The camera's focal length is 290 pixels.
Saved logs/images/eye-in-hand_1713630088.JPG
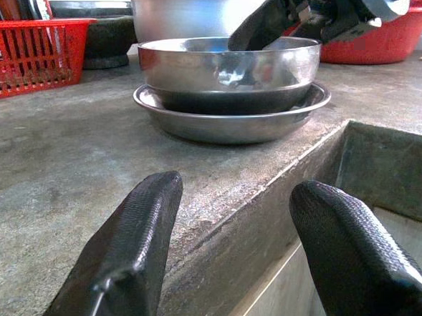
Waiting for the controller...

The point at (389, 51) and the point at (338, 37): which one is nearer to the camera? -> The point at (338, 37)
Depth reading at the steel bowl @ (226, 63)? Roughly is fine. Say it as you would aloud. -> One hundred eighty millimetres
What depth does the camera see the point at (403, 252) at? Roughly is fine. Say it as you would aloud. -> Sixty-one millimetres
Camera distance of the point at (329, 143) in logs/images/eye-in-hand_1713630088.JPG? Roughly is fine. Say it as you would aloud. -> Two hundred thirty-seven millimetres
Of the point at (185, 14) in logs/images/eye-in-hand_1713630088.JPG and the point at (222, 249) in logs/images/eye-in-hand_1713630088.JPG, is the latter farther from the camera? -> No
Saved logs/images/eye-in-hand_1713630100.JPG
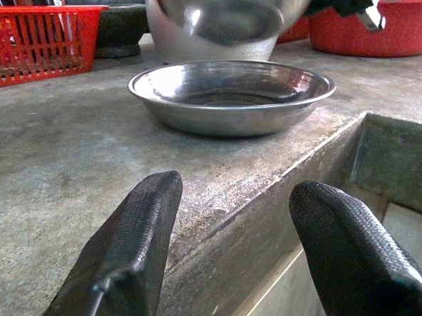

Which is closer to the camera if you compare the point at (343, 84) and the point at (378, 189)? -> The point at (378, 189)
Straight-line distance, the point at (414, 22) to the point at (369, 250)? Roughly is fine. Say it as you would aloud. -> Five hundred fifty-one millimetres
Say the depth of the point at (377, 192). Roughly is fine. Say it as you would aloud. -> Two hundred seventy-four millimetres
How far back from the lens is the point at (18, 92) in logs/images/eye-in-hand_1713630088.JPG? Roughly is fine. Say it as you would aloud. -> Three hundred sixty-nine millimetres
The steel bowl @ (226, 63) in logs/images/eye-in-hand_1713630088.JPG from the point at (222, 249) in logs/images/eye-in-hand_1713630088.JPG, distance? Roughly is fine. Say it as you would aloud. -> One hundred ten millimetres
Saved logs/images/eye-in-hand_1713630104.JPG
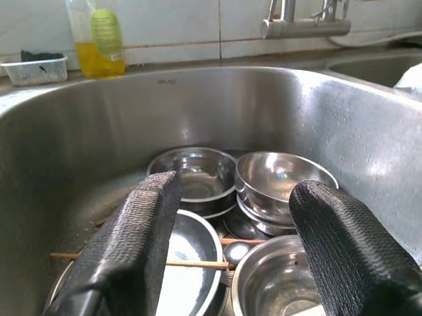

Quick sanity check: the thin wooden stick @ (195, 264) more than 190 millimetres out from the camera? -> Yes
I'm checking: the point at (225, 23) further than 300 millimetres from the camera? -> Yes
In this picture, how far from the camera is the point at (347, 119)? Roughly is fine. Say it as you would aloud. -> Four hundred fifteen millimetres
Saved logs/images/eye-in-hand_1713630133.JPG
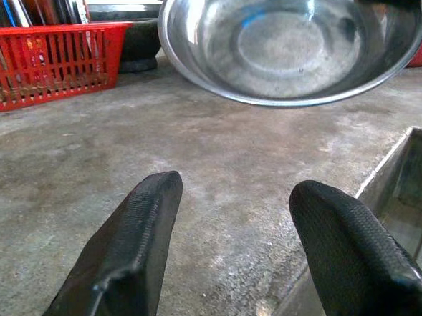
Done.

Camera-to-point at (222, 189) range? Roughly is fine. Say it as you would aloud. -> One hundred seventy-four millimetres
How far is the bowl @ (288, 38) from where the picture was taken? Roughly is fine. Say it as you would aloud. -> One hundred ninety-six millimetres
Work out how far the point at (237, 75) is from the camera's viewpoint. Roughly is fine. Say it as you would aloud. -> One hundred ninety-two millimetres
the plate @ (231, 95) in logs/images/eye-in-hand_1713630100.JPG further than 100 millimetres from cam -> Yes
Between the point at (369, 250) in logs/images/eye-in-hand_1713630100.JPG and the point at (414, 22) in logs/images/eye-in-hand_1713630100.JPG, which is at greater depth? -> The point at (414, 22) in logs/images/eye-in-hand_1713630100.JPG
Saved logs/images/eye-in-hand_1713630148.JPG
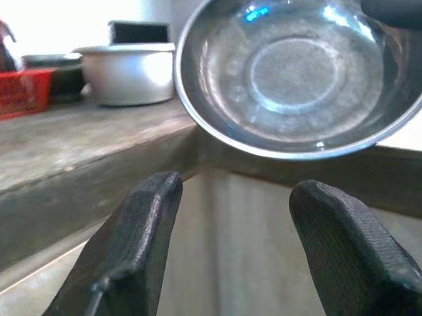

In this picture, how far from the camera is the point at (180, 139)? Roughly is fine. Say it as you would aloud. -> Three hundred ninety-nine millimetres
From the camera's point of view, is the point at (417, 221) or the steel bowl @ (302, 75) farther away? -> The point at (417, 221)
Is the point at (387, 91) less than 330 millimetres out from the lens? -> Yes
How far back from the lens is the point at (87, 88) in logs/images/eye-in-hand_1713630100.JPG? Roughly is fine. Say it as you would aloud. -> Three hundred forty millimetres
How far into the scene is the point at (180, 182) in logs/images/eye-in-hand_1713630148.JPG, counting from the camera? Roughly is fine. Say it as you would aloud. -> One hundred six millimetres
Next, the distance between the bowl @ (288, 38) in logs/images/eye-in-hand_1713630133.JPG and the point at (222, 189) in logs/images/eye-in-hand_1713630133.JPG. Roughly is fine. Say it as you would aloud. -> One hundred thirteen millimetres
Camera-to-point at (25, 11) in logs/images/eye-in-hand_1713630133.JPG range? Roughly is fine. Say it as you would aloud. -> Three hundred twenty-nine millimetres
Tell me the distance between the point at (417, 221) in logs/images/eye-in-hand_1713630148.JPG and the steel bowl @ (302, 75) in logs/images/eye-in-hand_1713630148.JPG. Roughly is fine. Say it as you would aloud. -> Two hundred seventy millimetres
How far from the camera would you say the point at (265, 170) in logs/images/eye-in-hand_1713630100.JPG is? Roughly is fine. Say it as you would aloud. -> One hundred seventy millimetres
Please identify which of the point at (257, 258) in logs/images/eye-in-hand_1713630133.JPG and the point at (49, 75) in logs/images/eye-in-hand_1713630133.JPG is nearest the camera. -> The point at (257, 258) in logs/images/eye-in-hand_1713630133.JPG
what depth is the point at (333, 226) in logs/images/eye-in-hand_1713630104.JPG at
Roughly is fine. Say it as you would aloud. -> Seventy-five millimetres
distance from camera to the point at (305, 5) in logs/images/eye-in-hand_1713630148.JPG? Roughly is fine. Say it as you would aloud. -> Two hundred sixteen millimetres
